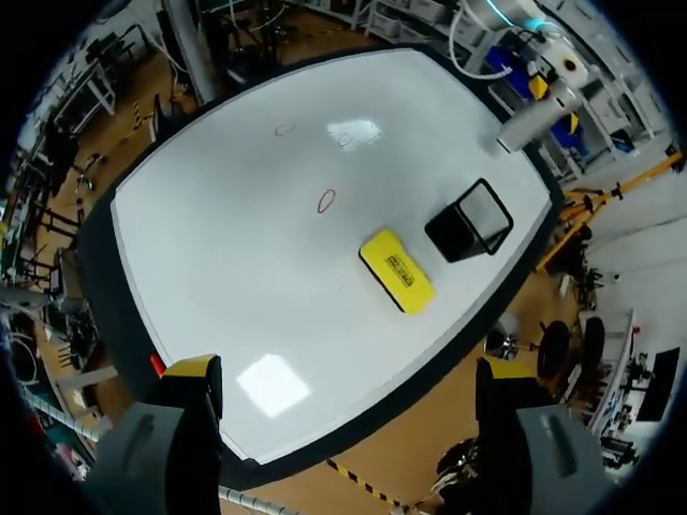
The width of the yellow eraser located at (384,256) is 2 inches.
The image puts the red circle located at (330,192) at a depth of 12 inches.
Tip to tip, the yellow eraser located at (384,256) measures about 4 inches.
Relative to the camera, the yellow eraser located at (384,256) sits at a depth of 11 inches.
